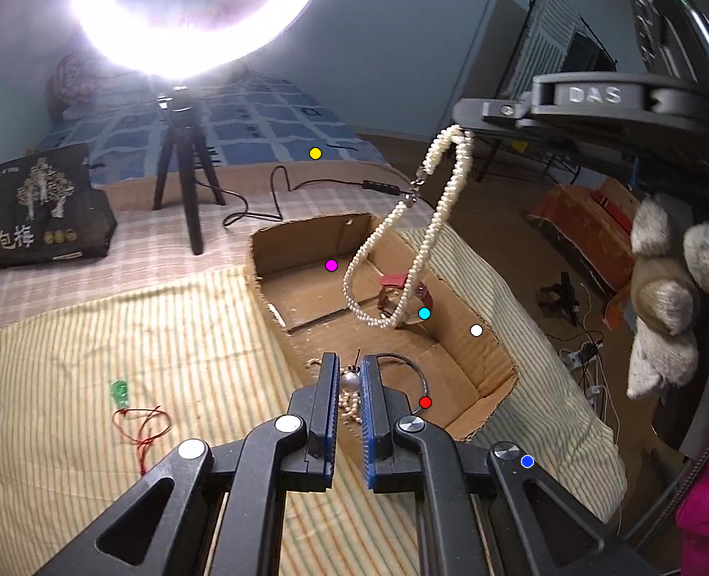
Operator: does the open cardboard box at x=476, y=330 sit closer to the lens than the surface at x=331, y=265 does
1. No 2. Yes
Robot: 2
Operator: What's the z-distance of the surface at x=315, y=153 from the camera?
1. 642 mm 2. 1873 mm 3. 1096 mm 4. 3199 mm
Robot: 1
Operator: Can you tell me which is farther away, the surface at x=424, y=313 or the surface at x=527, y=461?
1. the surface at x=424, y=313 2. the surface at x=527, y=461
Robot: 1
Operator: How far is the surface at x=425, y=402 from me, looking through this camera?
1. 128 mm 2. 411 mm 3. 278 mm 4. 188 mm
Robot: 3
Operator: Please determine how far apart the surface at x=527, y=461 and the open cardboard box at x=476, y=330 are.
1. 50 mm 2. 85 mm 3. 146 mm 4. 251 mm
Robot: 4
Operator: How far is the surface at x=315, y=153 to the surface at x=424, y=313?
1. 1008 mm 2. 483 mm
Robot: 2
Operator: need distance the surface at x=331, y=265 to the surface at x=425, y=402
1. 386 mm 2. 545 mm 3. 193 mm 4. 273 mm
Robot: 3
